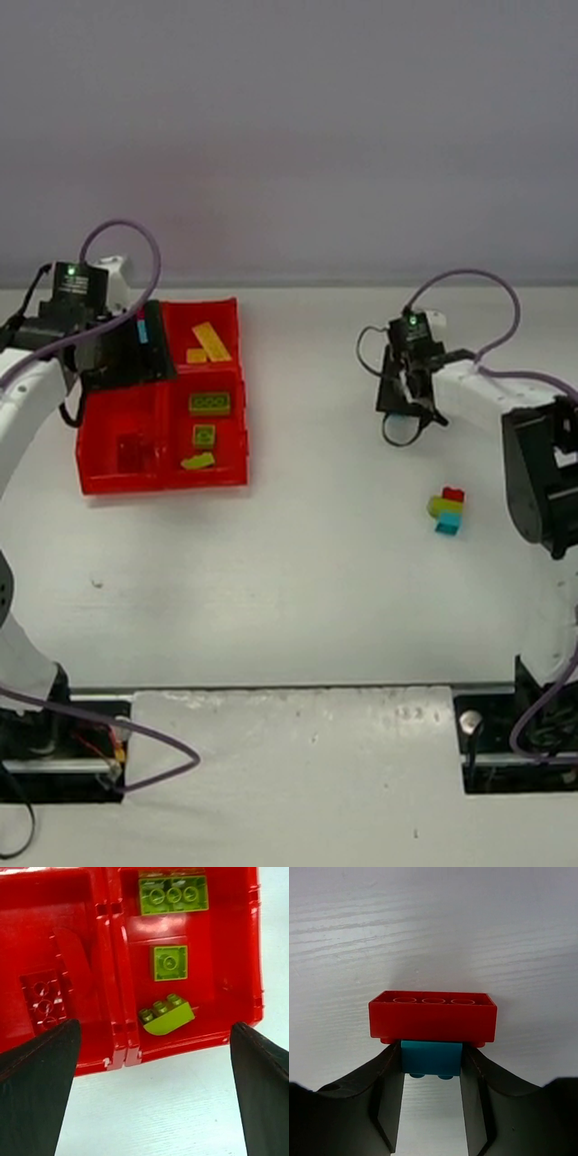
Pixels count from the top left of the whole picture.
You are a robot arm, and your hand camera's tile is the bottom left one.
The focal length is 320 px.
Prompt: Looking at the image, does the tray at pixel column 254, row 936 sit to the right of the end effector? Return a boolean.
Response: True

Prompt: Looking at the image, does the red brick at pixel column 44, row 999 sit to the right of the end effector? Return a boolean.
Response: False

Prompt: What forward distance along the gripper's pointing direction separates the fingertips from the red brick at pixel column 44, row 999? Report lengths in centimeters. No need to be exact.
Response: Approx. 9 centimeters

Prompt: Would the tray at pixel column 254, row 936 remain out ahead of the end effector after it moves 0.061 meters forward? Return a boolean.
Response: True

